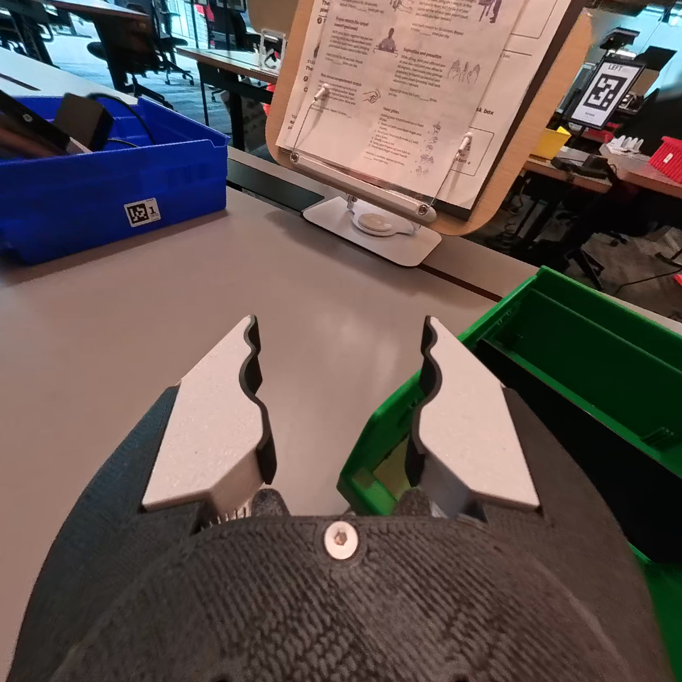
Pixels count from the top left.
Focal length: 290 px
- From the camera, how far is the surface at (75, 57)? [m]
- Its depth is about 3.788 meters.
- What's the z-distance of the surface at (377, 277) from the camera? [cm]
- Approximately 41.6 centimeters.
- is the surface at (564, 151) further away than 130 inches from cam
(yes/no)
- no
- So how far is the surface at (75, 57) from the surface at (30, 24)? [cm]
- 194.2 centimeters or so.
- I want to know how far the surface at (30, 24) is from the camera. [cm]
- It's roughly 242.6 centimeters from the lens.
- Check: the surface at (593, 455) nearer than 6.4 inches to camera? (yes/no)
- no
